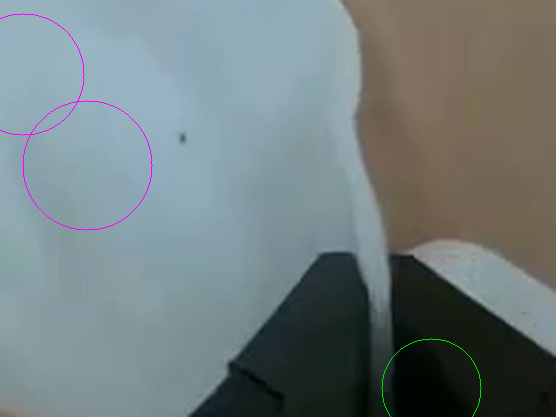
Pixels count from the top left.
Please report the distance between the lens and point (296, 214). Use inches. 4.9
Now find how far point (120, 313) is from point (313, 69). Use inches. 1.7
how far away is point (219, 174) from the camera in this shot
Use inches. 4.9
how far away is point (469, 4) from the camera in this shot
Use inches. 4.8
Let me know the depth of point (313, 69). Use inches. 4.8
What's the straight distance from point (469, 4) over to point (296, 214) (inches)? 1.4
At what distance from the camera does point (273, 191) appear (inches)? 4.9
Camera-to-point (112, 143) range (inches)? 4.9
